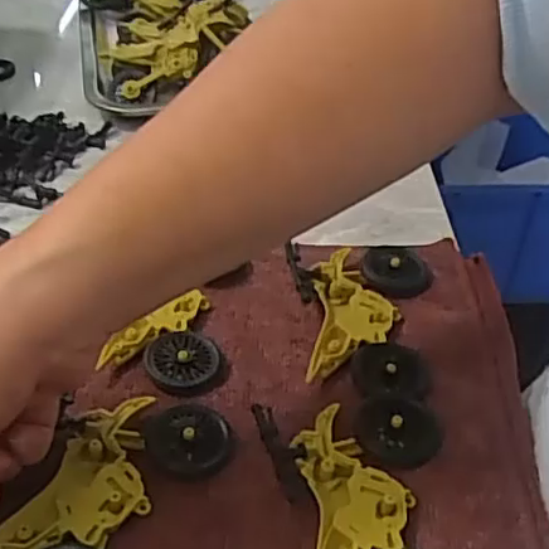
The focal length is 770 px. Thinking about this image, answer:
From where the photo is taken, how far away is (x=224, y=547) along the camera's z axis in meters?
0.304

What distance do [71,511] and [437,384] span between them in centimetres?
18.1

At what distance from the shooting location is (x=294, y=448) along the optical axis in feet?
1.078

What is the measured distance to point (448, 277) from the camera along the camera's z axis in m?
0.447

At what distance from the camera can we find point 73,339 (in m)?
0.269

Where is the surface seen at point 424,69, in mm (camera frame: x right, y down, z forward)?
(55, -75, 287)

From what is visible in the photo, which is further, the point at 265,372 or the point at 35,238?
the point at 265,372

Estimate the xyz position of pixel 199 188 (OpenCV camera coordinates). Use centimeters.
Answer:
(-2.6, -3.0, 26.8)

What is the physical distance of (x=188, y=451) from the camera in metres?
0.335

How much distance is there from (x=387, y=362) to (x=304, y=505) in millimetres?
97

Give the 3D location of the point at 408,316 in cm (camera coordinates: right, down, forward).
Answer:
(7.2, 2.3, 41.6)

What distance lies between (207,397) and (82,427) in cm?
6.2

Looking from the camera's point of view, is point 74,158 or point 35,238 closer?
point 35,238

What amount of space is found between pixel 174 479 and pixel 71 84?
471 mm

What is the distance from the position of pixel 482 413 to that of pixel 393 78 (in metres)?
0.166

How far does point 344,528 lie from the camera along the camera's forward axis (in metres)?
0.301

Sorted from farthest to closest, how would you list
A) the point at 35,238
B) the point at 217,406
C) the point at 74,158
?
the point at 74,158 → the point at 217,406 → the point at 35,238

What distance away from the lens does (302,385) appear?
0.372 meters

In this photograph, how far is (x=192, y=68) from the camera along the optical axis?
61.5cm

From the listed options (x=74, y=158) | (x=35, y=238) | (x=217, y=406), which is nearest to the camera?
(x=35, y=238)

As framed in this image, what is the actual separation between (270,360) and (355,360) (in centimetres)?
4.4

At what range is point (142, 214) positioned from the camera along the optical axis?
258 mm

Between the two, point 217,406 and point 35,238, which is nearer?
point 35,238
